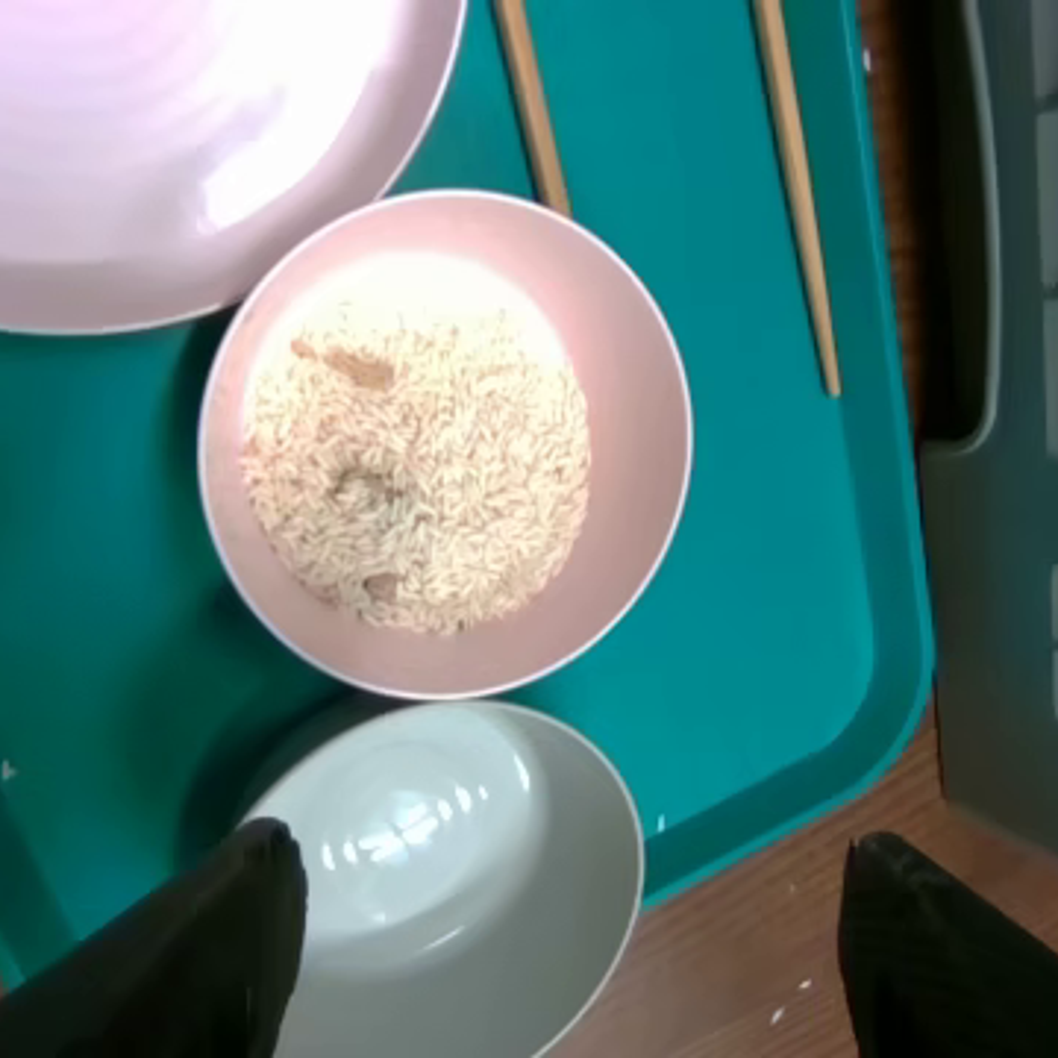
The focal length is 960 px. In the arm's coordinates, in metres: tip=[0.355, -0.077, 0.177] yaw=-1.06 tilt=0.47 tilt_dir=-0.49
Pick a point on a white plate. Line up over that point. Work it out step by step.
White plate: at (48, 166)
Where the gripper would land: (315, 537)
Offset right in the picture ≈ -0.054 m
Offset up in the picture ≈ 0.088 m
Picture right, in the arm's axes = (cos(yaw), sin(yaw)) = (cos(-1.06), sin(-1.06)) = (0.489, -0.872)
Picture up, in the arm's axes = (-sin(yaw), cos(yaw)) = (0.872, 0.489)
Move = offset right × picture right + offset up × picture up = -0.054 × (0.489, -0.872) + 0.088 × (0.872, 0.489) = (0.050, 0.090) m
Target = tip + move = (0.355, -0.077) + (0.050, 0.090) = (0.405, 0.013) m
Length of the move = √(0.050² + 0.090²) = 0.103 m
Already lined up (within 0.02 m)? 0.103 ≥ 0.02, so no
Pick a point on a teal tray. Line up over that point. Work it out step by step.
Teal tray: at (74, 692)
Where the gripper would land: (315, 537)
Offset right in the picture ≈ -0.060 m
Offset up in the picture ≈ -0.040 m
Picture right, in the arm's axes = (cos(yaw), sin(yaw)) = (cos(-1.06), sin(-1.06)) = (0.489, -0.872)
Picture up, in the arm's axes = (-sin(yaw), cos(yaw)) = (0.872, 0.489)
Move = offset right × picture right + offset up × picture up = -0.060 × (0.489, -0.872) + (-0.040) × (0.872, 0.489) = (-0.064, 0.033) m
Target = tip + move = (0.355, -0.077) + (-0.064, 0.033) = (0.291, -0.044) m
Length of the move = √((-0.064)² + 0.033²) = 0.072 m
Already lined up (within 0.02 m)? 0.072 ≥ 0.02, so no
